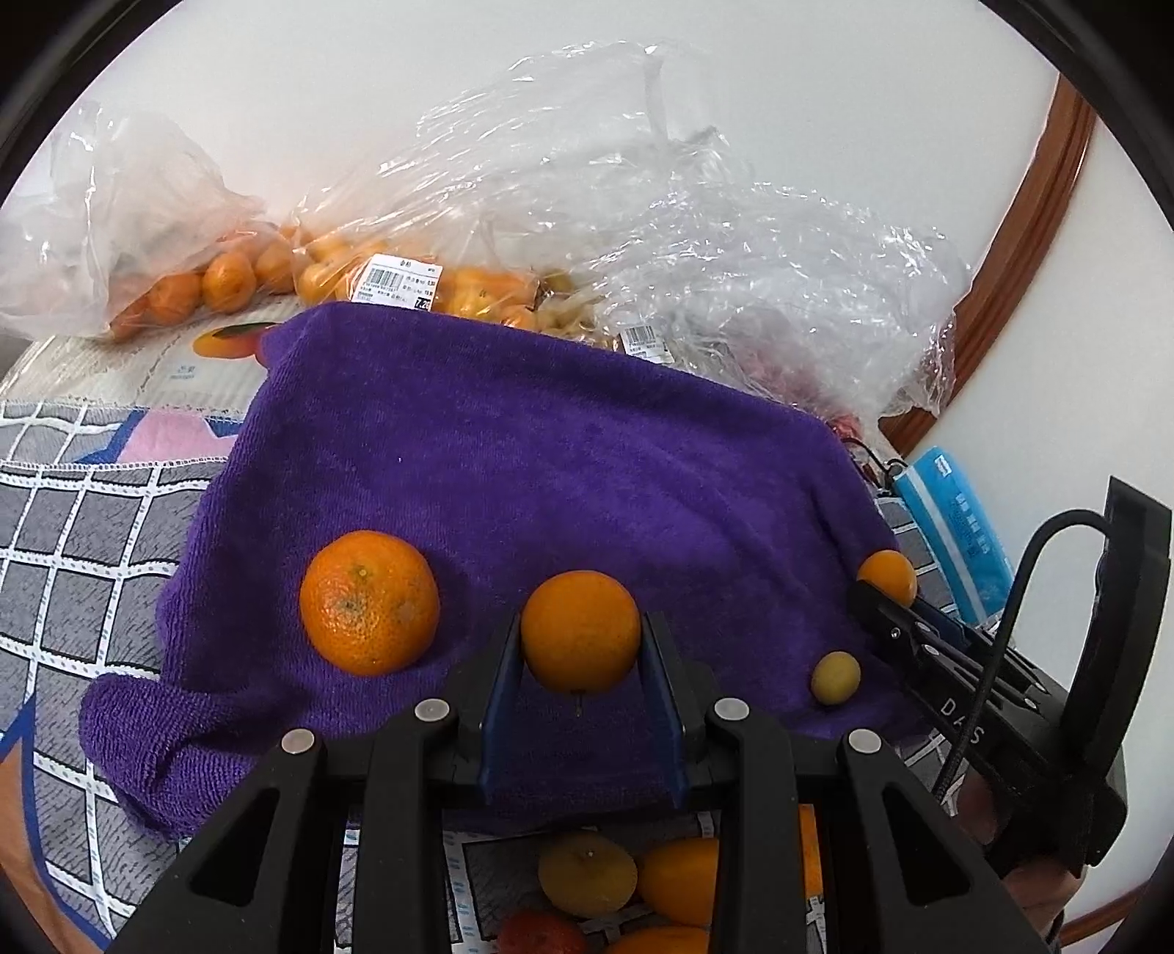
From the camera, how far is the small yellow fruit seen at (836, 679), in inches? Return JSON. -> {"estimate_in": 6.5}
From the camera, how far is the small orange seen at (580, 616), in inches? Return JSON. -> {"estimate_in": 4.1}
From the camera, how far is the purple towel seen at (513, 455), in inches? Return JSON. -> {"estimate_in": 8.0}
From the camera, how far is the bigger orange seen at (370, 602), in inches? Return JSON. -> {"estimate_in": 4.2}
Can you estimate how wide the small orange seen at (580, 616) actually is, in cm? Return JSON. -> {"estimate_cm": 3.0}
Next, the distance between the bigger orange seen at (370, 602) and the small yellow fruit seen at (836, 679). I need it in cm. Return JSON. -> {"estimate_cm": 18.2}
